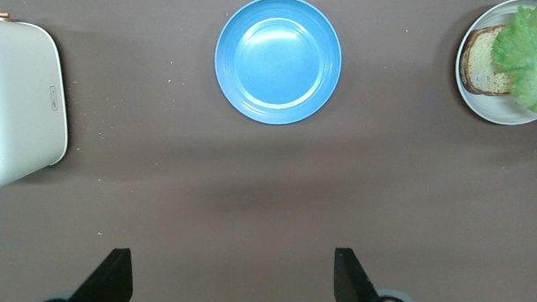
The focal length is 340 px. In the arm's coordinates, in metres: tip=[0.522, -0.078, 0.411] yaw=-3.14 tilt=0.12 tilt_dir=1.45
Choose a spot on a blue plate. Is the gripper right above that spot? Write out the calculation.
Blue plate: pixel (277, 59)
Where the gripper would land: (253, 112)
Gap right in the image: about 0.040 m
Gap up in the image: about 0.085 m
Image right, in the arm's axes = (cos(yaw), sin(yaw)) = (cos(-3.14), sin(-3.14)) = (-1.000, -0.002)
Image up, in the arm's axes = (-sin(yaw), cos(yaw)) = (0.002, -1.000)
Move = gap right * image right + gap up * image up = 0.040 * (-1.000, -0.002) + 0.085 * (0.002, -1.000) = (-0.040, -0.085) m
Goal = tip + move = (0.522, -0.078) + (-0.040, -0.085) = (0.482, -0.163) m
Distance to move = sqrt((-0.040)^2 + (-0.085)^2) = 0.094 m
Lined up (within 0.02 m)? 0.094 >= 0.02, so no
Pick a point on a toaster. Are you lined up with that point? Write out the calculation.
Toaster: pixel (18, 131)
Where the gripper would land: (253, 112)
Gap right in the image: about -0.310 m
Gap up in the image: about -0.002 m
Image right, in the arm's axes = (cos(yaw), sin(yaw)) = (cos(-3.14), sin(-3.14)) = (-1.000, -0.002)
Image up, in the arm's axes = (-sin(yaw), cos(yaw)) = (0.002, -1.000)
Move = gap right * image right + gap up * image up = -0.310 * (-1.000, -0.002) + (-0.002) * (0.002, -1.000) = (0.310, 0.003) m
Goal = tip + move = (0.522, -0.078) + (0.310, 0.003) = (0.832, -0.075) m
Distance to move = sqrt(0.310^2 + 0.003^2) = 0.310 m
Lined up (within 0.02 m)? 0.310 >= 0.02, so no
